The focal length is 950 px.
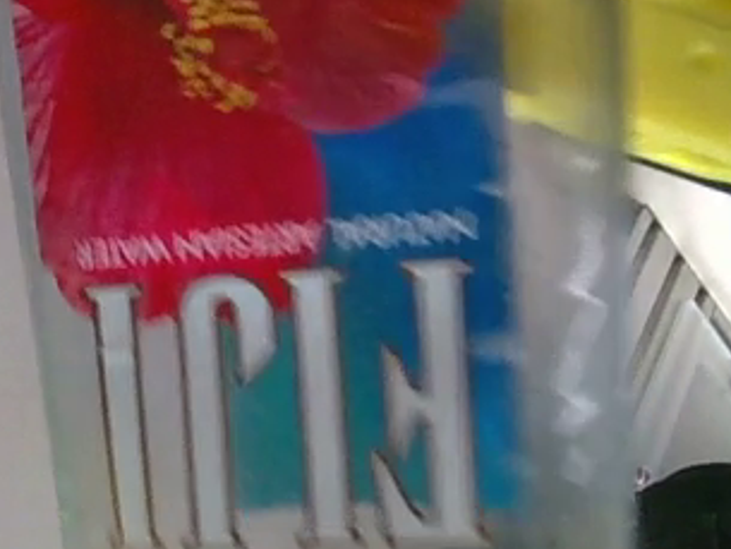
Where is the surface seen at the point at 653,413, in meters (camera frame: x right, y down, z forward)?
(0.171, 0.084, 0.591)

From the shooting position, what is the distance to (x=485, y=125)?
0.076 m

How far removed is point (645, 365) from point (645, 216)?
11.7 cm

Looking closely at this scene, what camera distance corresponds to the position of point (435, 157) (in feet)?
0.248

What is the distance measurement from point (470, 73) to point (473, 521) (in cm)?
4.0

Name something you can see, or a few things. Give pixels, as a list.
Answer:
- held Fiji bottle [298, 303]

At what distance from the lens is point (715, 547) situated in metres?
0.361

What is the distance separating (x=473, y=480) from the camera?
0.086m

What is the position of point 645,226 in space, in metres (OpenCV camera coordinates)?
(0.188, -0.032, 0.665)

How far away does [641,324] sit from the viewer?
0.616 metres

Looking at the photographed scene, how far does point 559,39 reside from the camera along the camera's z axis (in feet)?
0.245

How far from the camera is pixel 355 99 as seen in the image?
74 mm

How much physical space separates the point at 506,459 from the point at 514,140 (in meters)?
0.029

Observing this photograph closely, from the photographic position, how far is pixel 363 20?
0.240ft
